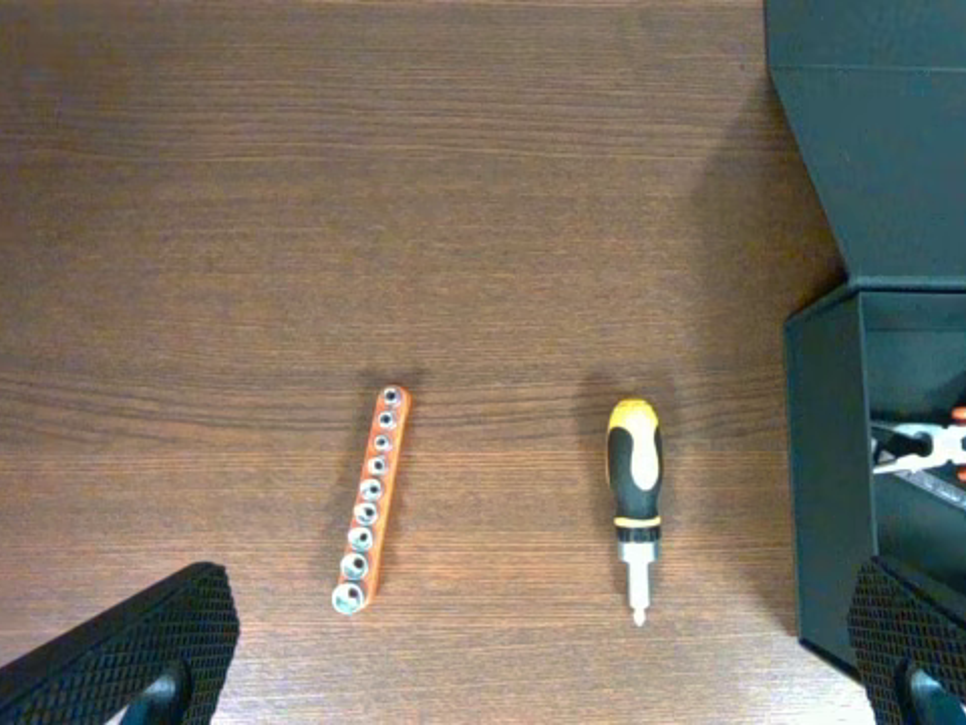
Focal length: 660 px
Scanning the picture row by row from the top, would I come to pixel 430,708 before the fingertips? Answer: no
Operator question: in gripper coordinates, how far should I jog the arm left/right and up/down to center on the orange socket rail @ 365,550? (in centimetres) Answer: 9.6 left / 16.8 down
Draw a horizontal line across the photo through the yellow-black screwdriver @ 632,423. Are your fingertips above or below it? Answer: below
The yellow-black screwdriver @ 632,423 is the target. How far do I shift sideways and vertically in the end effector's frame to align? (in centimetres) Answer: 4.5 right / 10.8 down
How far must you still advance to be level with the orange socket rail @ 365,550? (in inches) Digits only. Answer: 7.7
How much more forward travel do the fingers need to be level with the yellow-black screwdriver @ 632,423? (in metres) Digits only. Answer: 0.226
